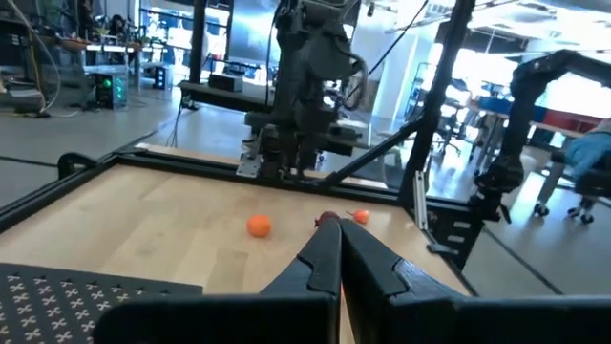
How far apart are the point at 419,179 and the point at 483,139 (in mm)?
4757

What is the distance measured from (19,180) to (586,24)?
6.623m

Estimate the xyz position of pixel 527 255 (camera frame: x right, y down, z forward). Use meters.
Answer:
(1.829, 0.669, 2.548)

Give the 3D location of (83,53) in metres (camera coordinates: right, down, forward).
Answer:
(-3.074, -1.672, 4.187)

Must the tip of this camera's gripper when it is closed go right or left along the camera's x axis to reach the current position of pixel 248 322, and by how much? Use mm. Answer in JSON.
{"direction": "left", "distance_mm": 17}

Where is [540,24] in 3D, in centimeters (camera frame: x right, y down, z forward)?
(337.1, -218.1, 442.4)

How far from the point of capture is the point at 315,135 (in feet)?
1.716

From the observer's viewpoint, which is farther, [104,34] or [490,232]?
[104,34]

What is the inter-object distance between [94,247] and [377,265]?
505 mm

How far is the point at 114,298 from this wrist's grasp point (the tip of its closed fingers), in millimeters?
175

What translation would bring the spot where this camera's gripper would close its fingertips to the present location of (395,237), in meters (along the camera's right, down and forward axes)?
(0.176, 0.113, 0.544)

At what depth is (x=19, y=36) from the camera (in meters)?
3.676

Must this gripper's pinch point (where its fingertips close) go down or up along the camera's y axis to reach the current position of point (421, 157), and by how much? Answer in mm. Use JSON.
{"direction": "up", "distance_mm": 64}

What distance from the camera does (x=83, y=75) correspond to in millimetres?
4222

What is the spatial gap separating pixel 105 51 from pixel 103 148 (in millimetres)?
2411

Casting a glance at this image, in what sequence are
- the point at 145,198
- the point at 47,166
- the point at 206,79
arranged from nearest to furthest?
1. the point at 145,198
2. the point at 206,79
3. the point at 47,166

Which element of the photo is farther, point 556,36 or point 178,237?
point 556,36

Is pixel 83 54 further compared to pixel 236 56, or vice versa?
pixel 83 54

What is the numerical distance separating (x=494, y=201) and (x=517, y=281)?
5.833 feet

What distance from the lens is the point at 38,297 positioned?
0.622ft

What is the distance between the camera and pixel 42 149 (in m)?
2.768

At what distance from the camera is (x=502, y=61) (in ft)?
15.380

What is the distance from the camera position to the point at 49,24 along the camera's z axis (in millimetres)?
3882

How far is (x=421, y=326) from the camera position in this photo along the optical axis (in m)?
0.044

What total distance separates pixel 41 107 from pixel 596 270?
5.912m

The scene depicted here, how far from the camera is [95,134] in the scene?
340.9cm

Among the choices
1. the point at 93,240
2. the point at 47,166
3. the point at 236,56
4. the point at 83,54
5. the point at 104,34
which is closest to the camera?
the point at 93,240
